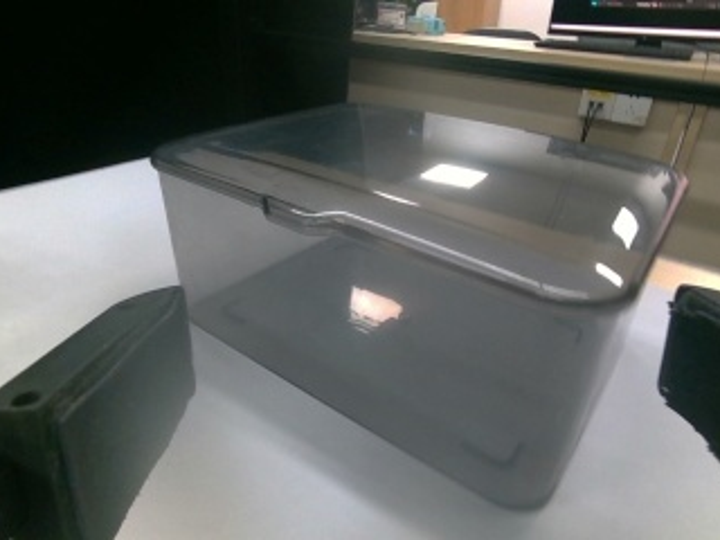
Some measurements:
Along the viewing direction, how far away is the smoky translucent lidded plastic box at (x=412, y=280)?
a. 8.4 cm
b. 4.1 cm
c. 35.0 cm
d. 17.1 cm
d. 17.1 cm
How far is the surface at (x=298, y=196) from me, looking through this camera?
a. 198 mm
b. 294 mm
a. 198 mm
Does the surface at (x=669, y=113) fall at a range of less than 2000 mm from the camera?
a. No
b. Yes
b. Yes
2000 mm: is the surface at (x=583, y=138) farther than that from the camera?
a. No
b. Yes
a. No
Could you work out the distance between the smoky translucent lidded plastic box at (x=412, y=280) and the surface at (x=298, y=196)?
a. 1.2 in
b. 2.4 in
b. 2.4 in
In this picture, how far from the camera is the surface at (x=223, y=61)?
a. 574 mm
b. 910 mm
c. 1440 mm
c. 1440 mm
